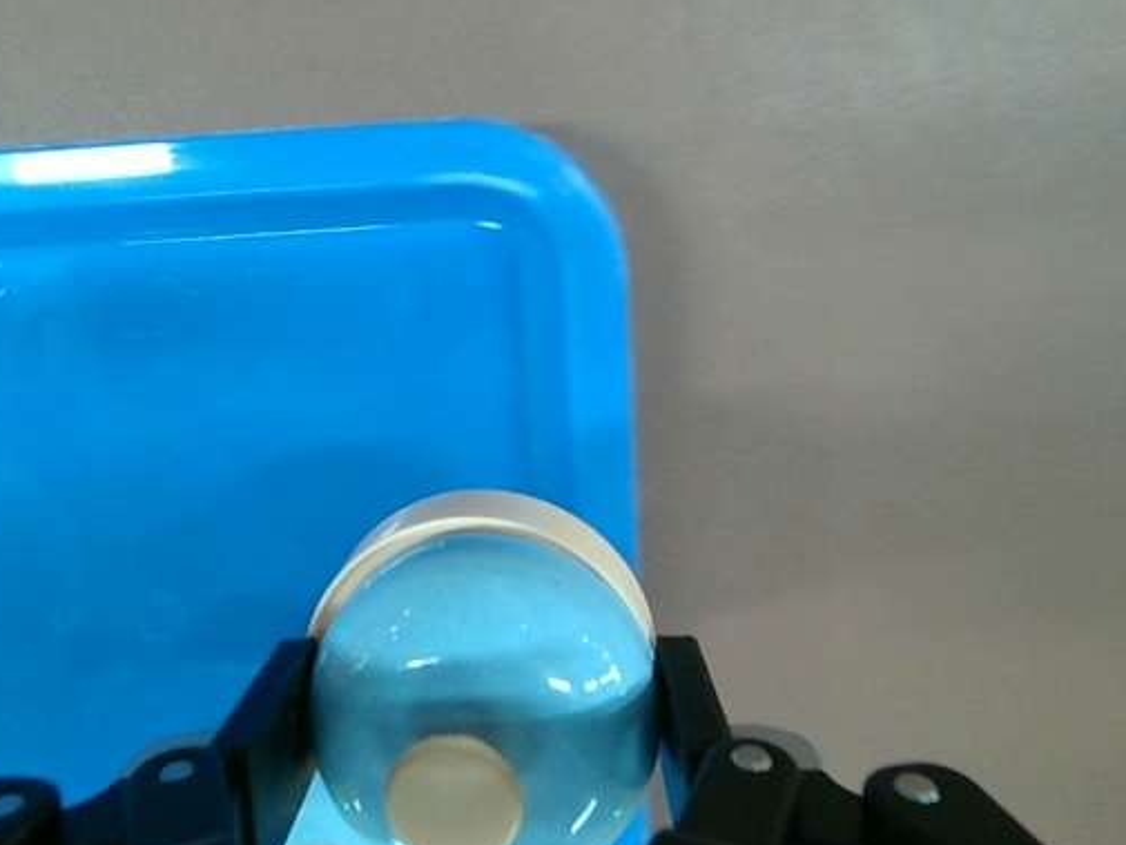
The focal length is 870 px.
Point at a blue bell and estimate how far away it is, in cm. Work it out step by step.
Pixel: (471, 649)
Opposite edges: (311, 691), (656, 691)
Apparent span = 656 - 311 = 345 px
Real span ~ 5.5 cm
Depth = focal length * real span / apparent span = 870 * 5.5 / 345 = 13.9 cm
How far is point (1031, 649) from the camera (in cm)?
25.3
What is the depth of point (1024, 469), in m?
0.241
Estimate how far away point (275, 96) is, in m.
0.222
